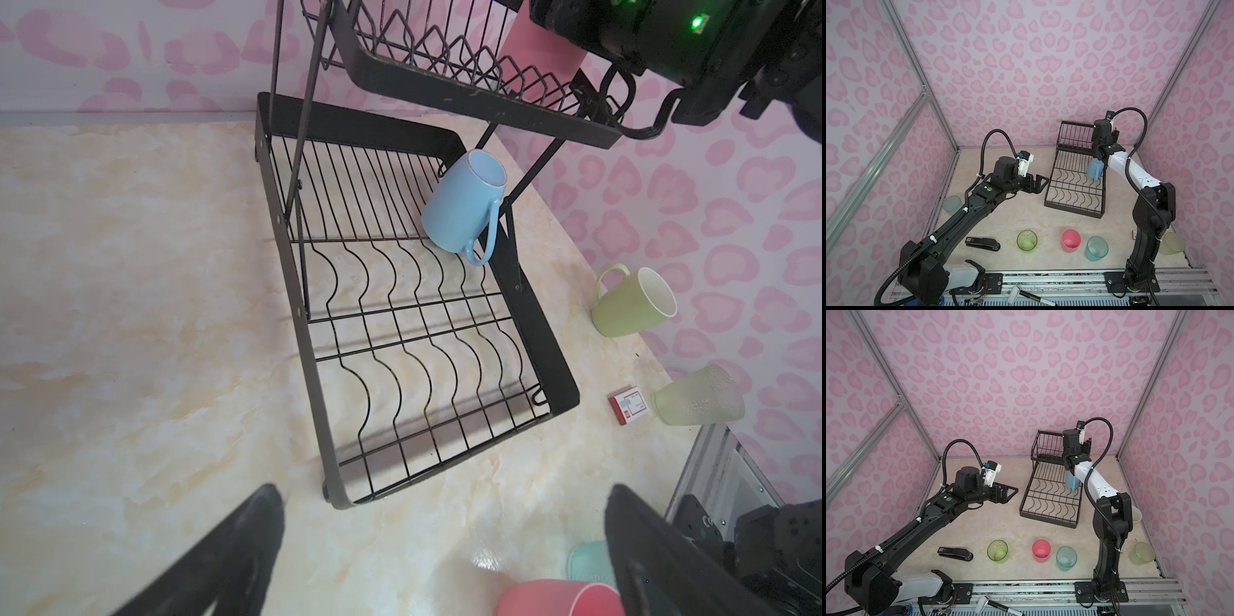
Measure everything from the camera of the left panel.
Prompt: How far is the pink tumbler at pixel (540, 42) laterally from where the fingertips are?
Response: Right by 8.6 centimeters

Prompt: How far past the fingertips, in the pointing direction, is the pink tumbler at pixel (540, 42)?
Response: 30.4 centimeters

